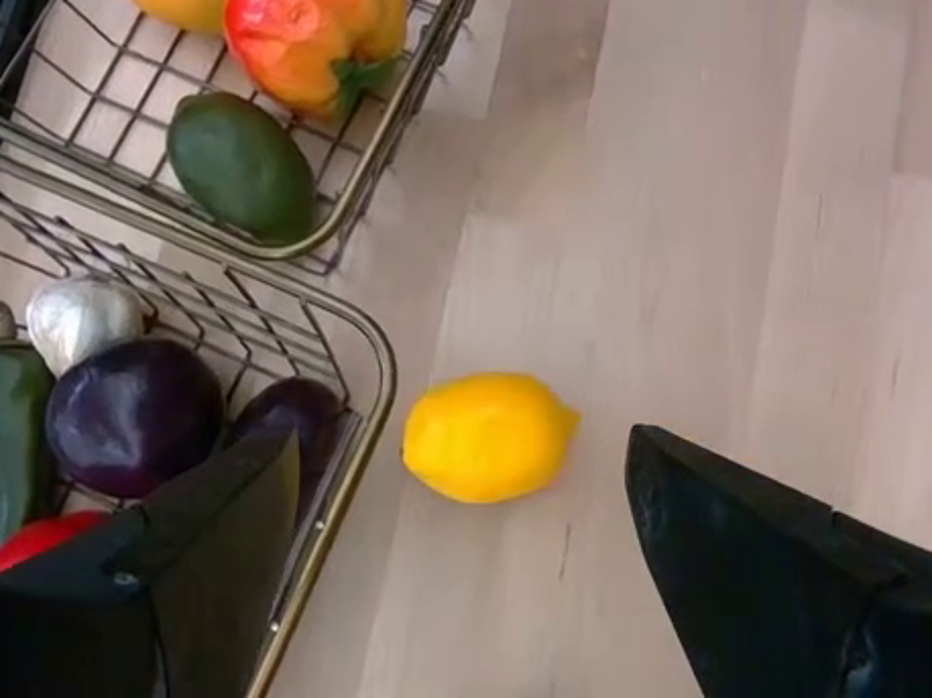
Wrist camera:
1. Give me the width of the yellow lemon, please.
A) 1.2 inches
B) 2.6 inches
C) 0.6 inches
B
2. distance from camera to the dark green pepper?
A) 6.2 inches
B) 10.7 inches
C) 3.5 inches
B
3. How far is the yellow lemon seen at (489, 434) located from the dark green pepper seen at (3, 434)?
A) 7.9 inches
B) 15.2 inches
A
